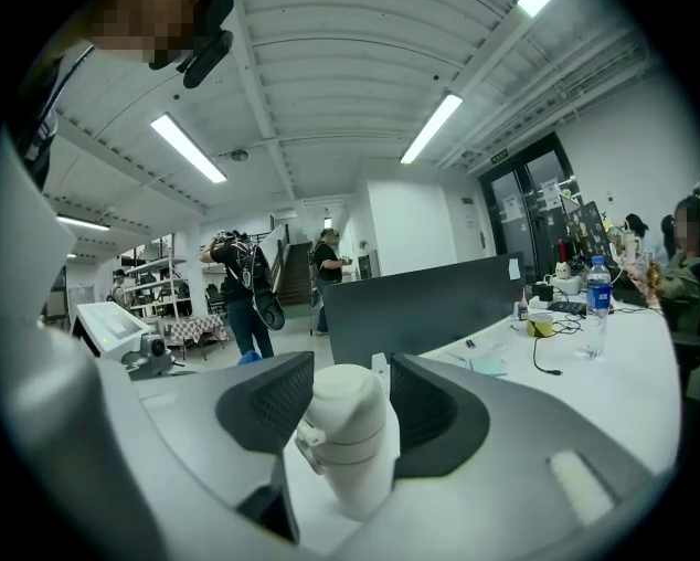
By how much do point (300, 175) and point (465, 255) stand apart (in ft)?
10.936

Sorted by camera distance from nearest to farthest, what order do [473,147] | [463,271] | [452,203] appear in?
[463,271] → [473,147] → [452,203]

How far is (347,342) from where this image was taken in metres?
0.403

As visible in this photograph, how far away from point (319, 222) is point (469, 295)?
177.95 inches

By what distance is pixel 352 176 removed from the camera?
9.652 ft

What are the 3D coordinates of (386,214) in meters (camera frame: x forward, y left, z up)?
(2.427, -0.570, 1.012)

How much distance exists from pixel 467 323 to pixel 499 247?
356.8 cm

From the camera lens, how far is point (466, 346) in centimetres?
43.6

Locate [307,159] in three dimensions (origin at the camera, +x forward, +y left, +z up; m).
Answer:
(2.244, 0.681, 1.911)

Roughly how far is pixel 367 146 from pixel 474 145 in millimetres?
1760

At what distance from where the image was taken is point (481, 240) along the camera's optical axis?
272.9 cm

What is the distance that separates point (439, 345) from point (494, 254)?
3.595 meters

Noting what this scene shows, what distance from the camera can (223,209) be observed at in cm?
299.1

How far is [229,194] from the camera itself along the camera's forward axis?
265.1 centimetres

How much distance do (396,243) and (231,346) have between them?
337.4 cm

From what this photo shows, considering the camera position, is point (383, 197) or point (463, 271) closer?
point (463, 271)

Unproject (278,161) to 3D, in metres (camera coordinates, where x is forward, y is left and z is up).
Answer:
(1.951, 1.019, 1.675)

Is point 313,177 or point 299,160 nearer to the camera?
point 299,160

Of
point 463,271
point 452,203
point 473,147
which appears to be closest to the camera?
point 463,271

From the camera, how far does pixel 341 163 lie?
2505 millimetres

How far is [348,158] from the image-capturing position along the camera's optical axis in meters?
2.371

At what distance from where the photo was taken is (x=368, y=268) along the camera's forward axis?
271.5 cm
